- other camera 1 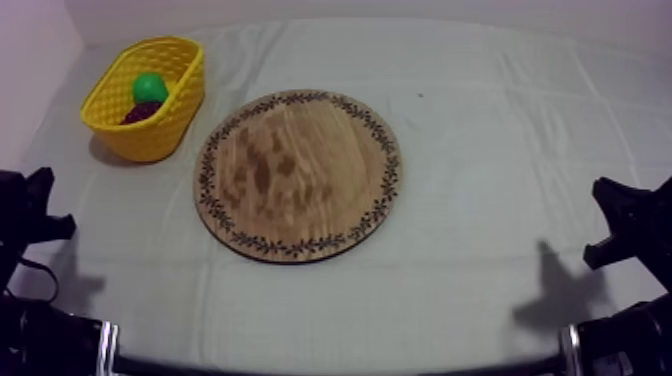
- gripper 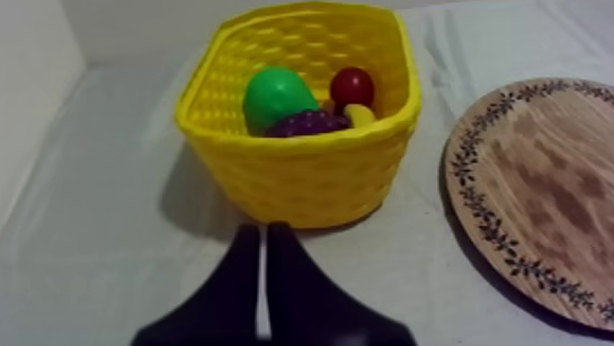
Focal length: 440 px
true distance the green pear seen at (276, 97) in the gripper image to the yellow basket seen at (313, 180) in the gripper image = 11 cm
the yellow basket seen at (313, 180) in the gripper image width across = 18 cm
